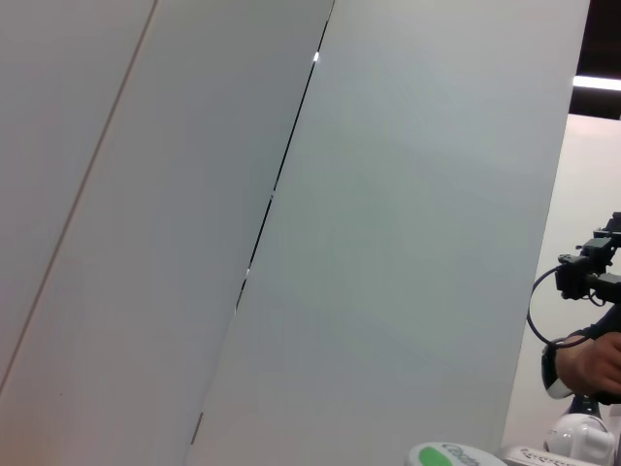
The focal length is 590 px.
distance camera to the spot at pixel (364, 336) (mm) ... 822
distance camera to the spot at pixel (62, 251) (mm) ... 489
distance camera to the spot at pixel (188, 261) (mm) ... 686
